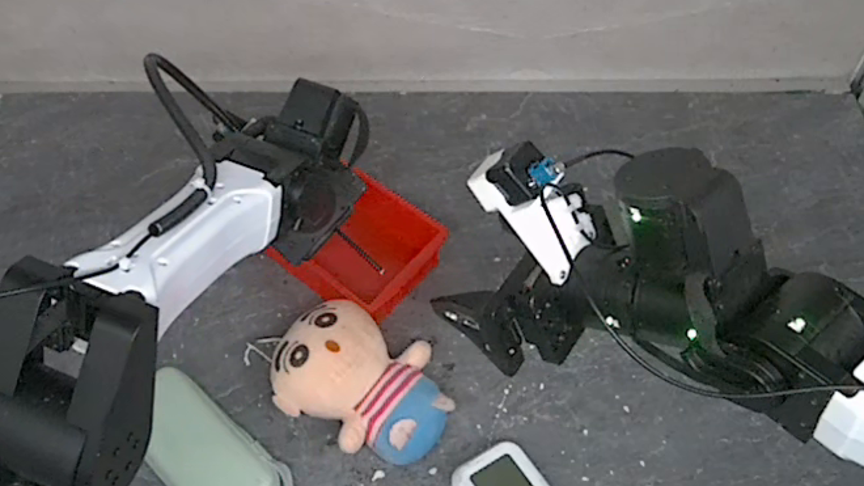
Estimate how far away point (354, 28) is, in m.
1.205
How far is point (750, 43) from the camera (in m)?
1.225
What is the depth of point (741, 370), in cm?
52.2
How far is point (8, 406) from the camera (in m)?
0.543
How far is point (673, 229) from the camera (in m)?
0.549
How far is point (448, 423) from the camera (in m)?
0.911
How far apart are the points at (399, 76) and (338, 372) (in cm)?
50.1
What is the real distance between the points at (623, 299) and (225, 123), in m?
0.428
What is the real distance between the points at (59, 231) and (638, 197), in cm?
75.1
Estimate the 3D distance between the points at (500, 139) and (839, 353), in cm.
69.7
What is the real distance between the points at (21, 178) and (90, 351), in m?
0.682
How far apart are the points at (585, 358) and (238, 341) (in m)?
0.362
